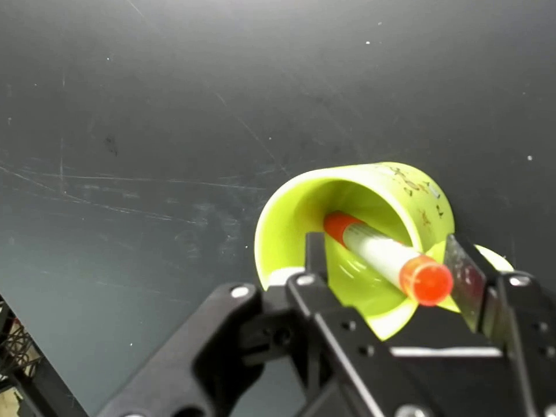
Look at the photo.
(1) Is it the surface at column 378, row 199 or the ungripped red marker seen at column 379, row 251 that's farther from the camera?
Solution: The surface at column 378, row 199 sits farther back.
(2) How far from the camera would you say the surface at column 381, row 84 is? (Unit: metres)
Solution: Depth: 0.271 m.
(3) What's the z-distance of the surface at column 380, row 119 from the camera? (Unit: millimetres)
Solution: Looks like 275 mm.
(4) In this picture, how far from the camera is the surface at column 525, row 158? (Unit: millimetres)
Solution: Around 235 mm.
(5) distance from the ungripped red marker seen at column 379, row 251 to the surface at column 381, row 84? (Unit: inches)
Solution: Somewhere around 5.4 in.
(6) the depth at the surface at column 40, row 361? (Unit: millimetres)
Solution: The surface at column 40, row 361 sits about 1764 mm away.
